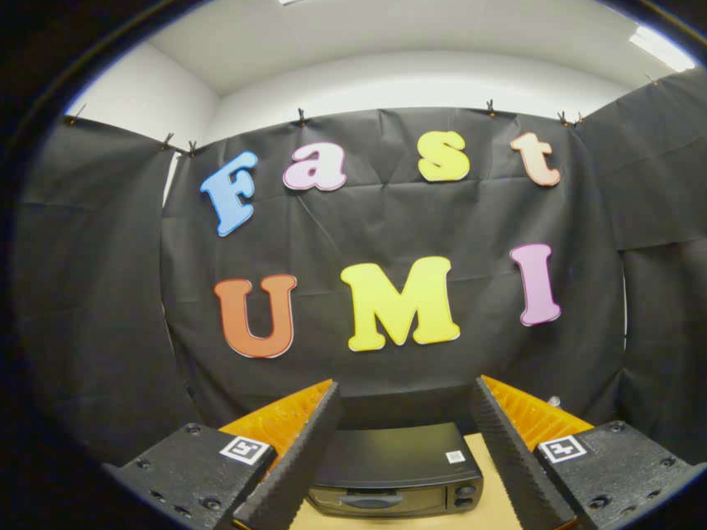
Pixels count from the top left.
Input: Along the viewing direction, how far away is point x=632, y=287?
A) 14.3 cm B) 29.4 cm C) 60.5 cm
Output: C)
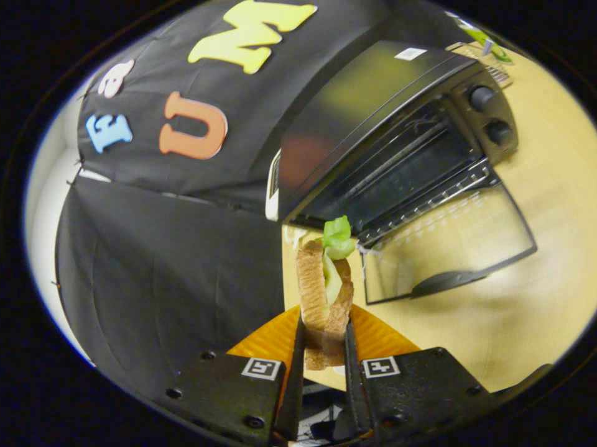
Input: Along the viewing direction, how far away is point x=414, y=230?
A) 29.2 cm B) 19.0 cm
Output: A)
